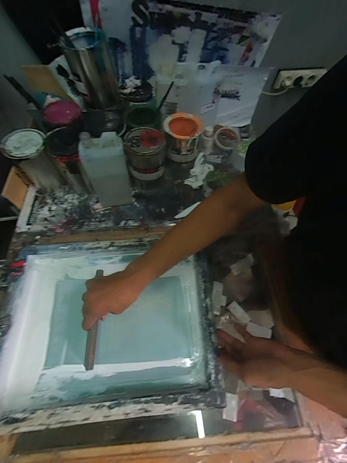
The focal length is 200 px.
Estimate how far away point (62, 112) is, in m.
0.544
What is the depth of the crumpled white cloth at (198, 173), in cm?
63.3
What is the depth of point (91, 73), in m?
0.480
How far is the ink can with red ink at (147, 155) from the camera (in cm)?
58.6
